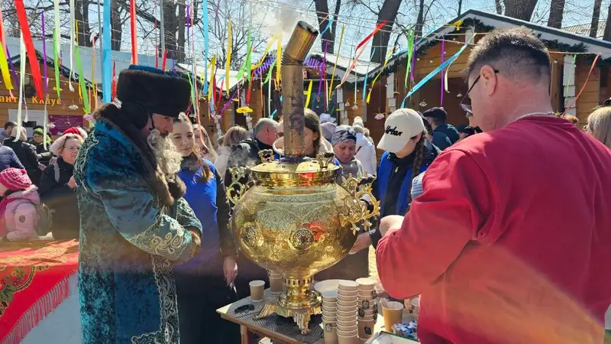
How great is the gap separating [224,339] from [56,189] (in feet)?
5.84

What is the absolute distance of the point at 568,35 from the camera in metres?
6.36

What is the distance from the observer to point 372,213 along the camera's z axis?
1.58 m

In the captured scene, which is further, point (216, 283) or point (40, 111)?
point (40, 111)

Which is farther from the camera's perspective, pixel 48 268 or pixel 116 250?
pixel 48 268

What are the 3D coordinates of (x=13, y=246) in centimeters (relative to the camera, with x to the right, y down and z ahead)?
(-189, 48, 273)

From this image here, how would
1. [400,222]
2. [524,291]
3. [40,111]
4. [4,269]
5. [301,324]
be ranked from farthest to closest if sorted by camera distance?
[40,111] → [4,269] → [301,324] → [400,222] → [524,291]

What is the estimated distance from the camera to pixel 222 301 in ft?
8.04

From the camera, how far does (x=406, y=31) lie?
24.7 ft

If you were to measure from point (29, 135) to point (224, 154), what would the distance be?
8.00m

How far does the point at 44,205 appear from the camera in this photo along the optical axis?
9.91 feet

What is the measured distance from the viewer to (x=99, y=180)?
146 centimetres

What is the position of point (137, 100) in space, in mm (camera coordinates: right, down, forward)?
(-652, -276, 1633)

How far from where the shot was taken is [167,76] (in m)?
1.67

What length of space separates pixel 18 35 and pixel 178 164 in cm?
1467

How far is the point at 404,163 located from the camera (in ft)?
8.55

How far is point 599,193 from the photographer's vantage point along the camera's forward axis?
1.01 metres

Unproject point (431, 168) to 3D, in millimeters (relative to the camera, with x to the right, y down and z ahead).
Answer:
(306, -8, 1021)

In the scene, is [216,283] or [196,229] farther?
[216,283]

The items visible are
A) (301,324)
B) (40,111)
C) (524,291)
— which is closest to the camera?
(524,291)

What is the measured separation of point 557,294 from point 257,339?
202 centimetres

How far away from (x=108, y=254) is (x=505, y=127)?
1411 millimetres

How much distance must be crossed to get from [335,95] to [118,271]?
9790mm
